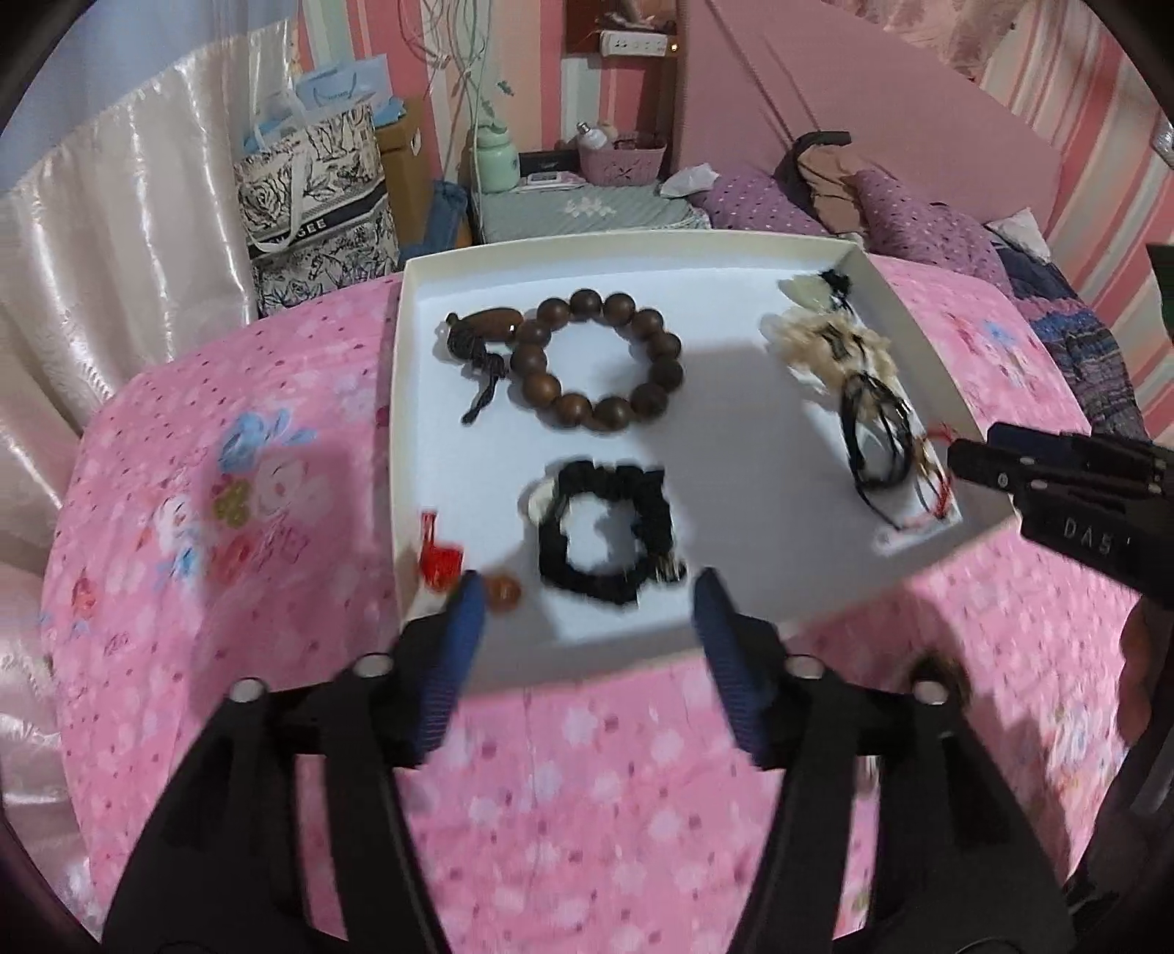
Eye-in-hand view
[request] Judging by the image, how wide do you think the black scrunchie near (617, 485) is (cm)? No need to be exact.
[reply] 6 cm
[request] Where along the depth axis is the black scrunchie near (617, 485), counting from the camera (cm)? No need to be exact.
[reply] 20 cm
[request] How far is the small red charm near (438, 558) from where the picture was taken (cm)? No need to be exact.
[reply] 19 cm
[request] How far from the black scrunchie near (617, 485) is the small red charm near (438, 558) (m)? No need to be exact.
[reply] 0.08 m
